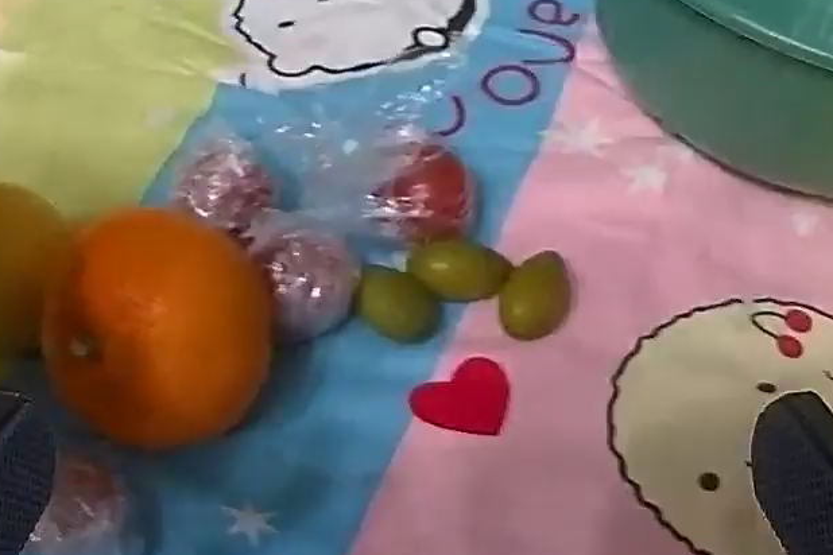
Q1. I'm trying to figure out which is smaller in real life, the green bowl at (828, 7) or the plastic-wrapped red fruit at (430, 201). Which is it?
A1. The plastic-wrapped red fruit

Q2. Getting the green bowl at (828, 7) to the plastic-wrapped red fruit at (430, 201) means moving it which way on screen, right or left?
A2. Left

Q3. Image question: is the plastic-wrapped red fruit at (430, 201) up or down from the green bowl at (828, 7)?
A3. Down

